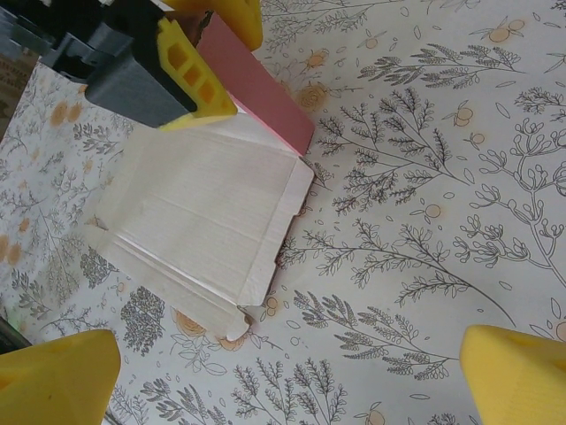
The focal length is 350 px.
camera-to-point <2, 253> distance: 18.2 in
3D distance between point <506, 73> and point <113, 181>: 15.0 in
dist point <218, 277> to point <419, 351>: 6.3 in
est. distance point <203, 155> to point <2, 253>: 13.8 in
lens-to-point <27, 345> distance: 15.1 in
sensor-to-point <203, 155> distance: 13.1 in
point <113, 181> depth value: 15.3 in
